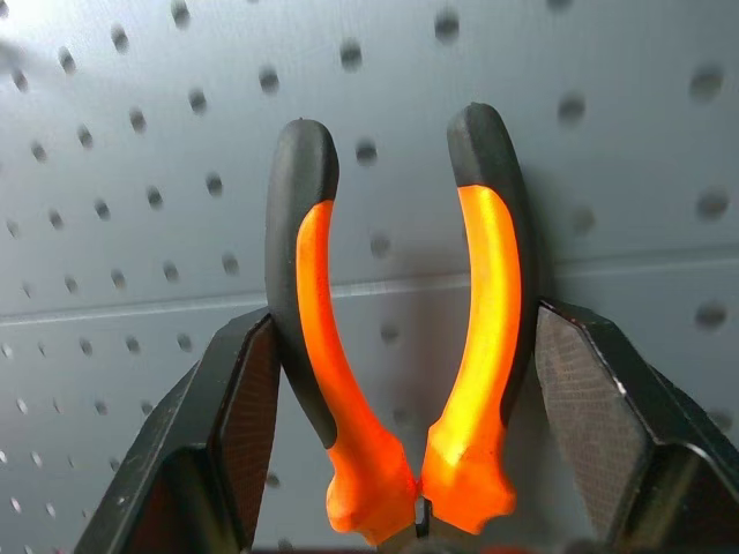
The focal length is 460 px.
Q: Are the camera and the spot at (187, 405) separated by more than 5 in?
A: no
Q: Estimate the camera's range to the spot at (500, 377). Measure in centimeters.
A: ~8.8 cm
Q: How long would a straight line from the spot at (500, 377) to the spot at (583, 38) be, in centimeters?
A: ~8.1 cm
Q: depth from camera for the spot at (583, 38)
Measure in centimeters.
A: ~10.5 cm
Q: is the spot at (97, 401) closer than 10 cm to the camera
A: no
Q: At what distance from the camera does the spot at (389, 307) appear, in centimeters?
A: ~13.2 cm
